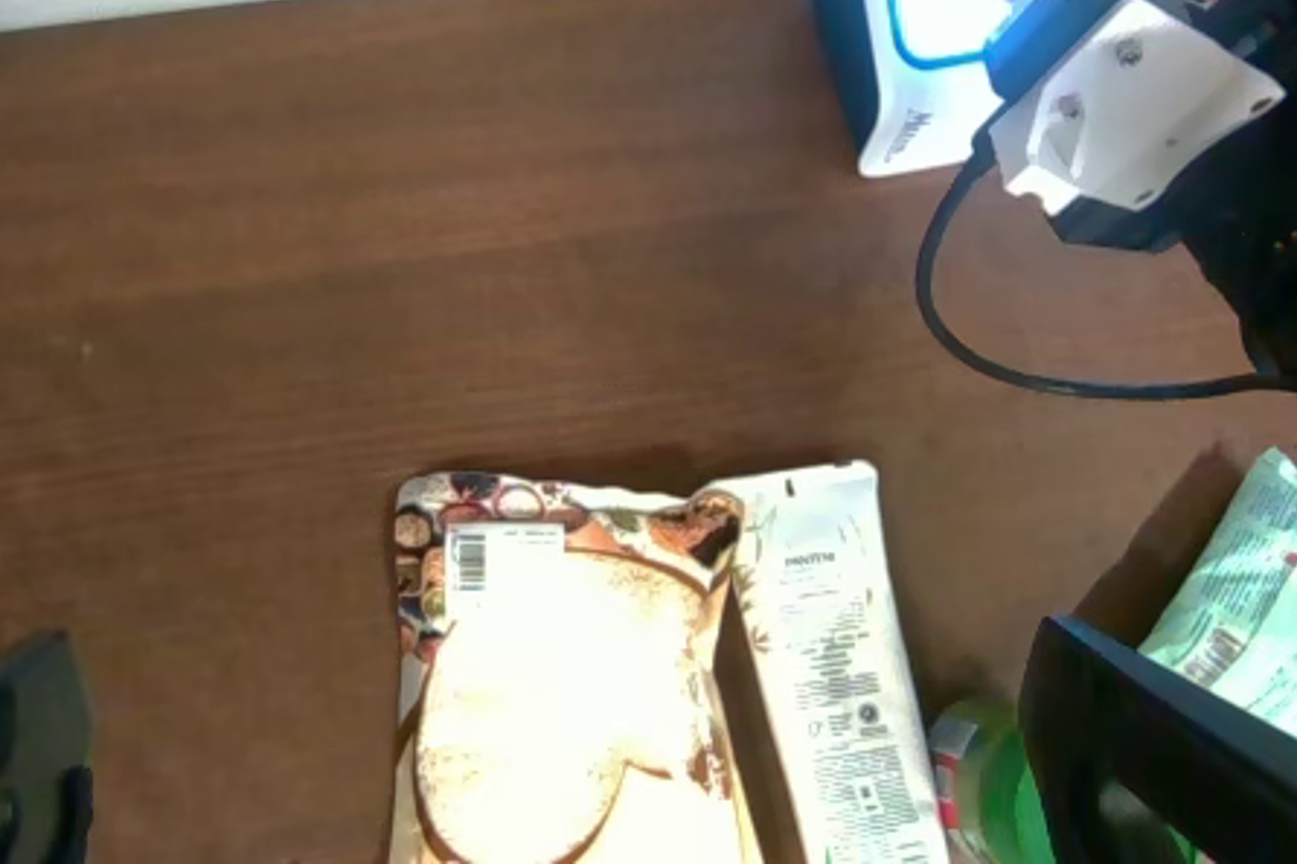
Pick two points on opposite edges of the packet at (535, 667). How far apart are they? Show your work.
True size ~ 12.8 cm
Edges: (402, 667), (711, 667)
Size in the image = 711 - 402 = 309 px
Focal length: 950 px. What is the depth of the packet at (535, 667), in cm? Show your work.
Depth = focal length * true size / size in the image = 950 * 12.8 / 309 = 39.4 cm
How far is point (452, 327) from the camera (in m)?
0.443
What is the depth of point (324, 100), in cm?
47.0
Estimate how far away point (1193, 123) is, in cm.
27.4
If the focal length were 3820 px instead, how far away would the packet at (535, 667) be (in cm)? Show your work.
Depth = focal length * true size / size in the image = 3820 * 12.8 / 309 = 158.2 cm
